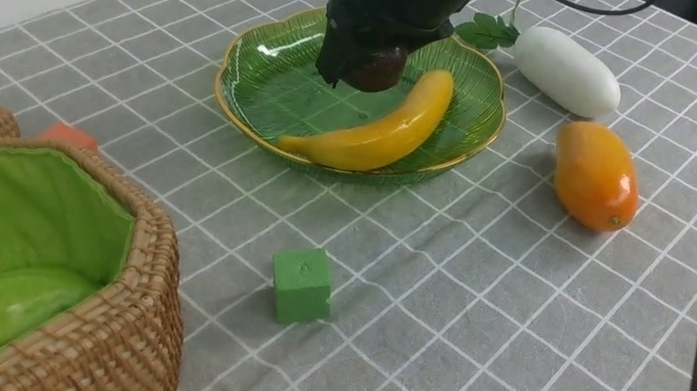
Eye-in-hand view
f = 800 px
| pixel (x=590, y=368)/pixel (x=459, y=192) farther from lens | pixel (x=459, y=192) |
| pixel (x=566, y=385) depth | 52.2cm |
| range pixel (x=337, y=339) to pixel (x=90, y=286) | 15.8cm |
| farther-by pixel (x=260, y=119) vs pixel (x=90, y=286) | 21.4cm |
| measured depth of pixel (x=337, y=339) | 53.9cm |
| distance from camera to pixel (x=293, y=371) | 52.0cm |
